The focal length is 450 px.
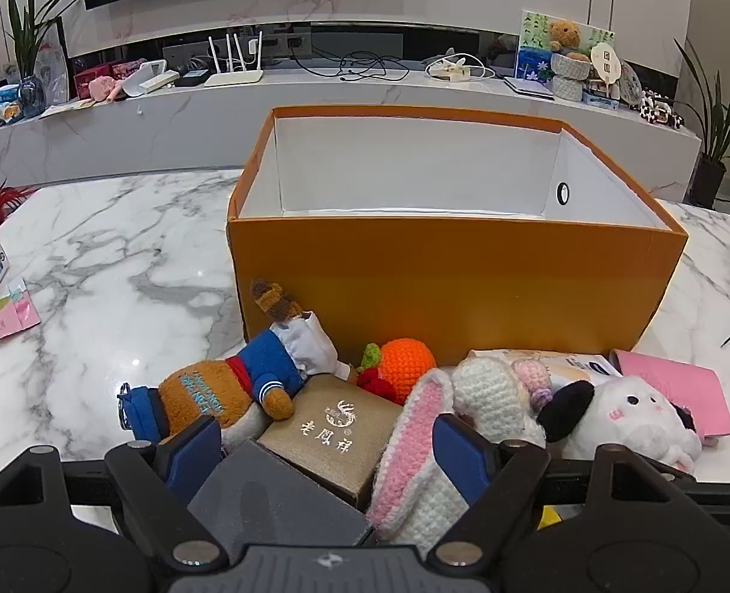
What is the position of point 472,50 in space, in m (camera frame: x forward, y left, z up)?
(1.513, -0.429, 0.954)

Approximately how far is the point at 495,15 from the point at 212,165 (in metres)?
1.189

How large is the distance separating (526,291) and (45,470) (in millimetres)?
260

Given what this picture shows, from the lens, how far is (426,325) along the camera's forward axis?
0.914 ft

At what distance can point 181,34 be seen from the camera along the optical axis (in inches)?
54.67

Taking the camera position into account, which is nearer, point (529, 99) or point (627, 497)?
point (627, 497)

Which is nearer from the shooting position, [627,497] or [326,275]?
[627,497]

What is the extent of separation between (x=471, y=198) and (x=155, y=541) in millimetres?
448

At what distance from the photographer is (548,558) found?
0.056m

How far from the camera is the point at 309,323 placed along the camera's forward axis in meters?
0.249

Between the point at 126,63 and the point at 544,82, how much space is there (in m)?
1.637

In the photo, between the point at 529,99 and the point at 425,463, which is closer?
the point at 425,463

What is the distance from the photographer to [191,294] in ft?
1.177

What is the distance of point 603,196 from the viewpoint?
35.3cm

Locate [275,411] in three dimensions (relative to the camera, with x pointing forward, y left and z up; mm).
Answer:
(213, 44, -57)

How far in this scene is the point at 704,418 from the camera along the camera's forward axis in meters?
0.245

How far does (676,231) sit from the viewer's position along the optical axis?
255 millimetres

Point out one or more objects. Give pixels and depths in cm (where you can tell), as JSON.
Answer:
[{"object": "tan gift box", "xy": [333, 432], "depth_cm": 21.6}, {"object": "grey case", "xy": [279, 497]}]
